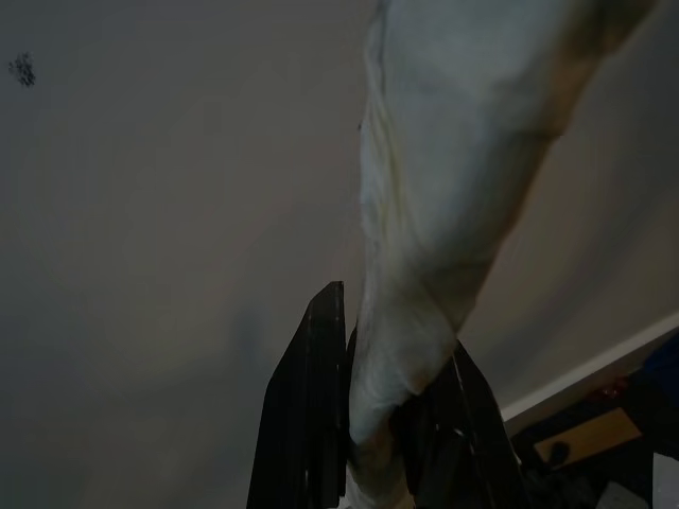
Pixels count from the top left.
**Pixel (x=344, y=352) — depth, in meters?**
0.076 m

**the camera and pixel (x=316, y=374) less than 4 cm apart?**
No

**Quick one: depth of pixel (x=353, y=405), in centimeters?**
7.1 cm

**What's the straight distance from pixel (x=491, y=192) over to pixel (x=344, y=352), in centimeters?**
3.7 cm

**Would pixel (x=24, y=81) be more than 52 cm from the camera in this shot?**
No

